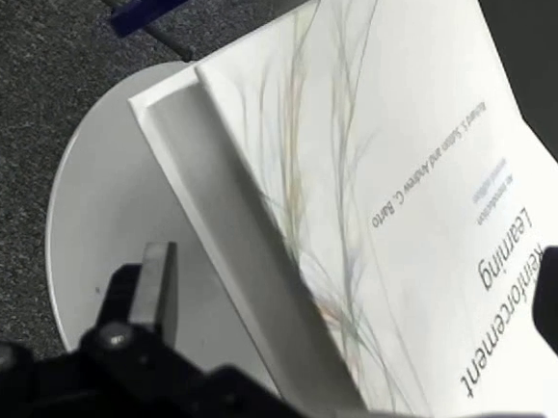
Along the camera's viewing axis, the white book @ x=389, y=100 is 9.5 in out.
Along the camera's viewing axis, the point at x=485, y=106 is 11.7 in out.
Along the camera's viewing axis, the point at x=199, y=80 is 7.1 in out.
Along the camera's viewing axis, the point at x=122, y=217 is 40.8 in out.
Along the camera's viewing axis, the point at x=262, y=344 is 8.7 in out.
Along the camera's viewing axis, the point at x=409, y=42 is 10.1 in out.
